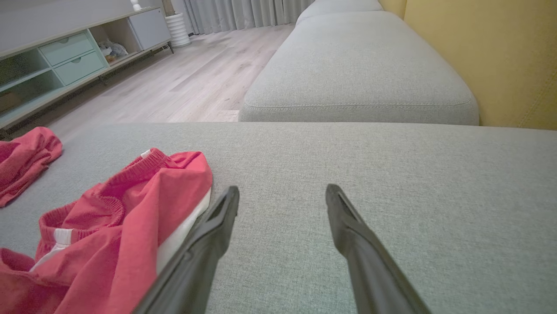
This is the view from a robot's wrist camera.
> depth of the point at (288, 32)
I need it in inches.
105 in.
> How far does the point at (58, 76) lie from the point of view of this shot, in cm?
156 cm.
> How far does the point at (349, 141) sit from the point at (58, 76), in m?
2.30 m.
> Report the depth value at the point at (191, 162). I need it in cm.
28 cm.
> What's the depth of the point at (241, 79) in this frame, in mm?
1656 mm.
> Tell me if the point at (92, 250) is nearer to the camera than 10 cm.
No.
